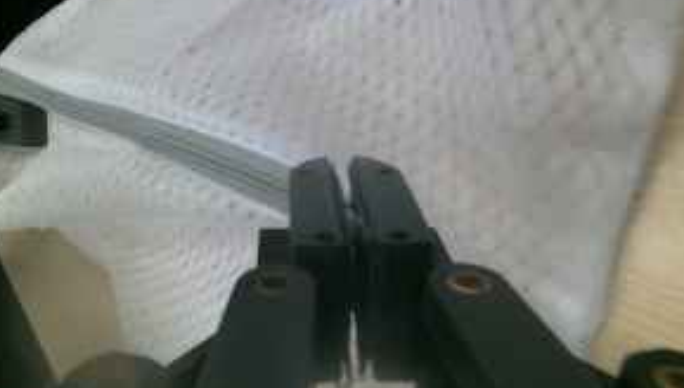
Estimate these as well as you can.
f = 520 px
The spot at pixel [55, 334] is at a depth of 0.302 m.
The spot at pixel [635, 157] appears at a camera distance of 0.134 m.
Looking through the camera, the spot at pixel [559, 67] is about 0.143 m away.
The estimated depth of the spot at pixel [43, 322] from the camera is 0.318 m.
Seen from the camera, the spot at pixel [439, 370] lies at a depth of 0.072 m.
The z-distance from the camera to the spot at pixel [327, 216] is 0.084 m.
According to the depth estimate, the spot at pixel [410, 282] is 0.078 m from the camera.
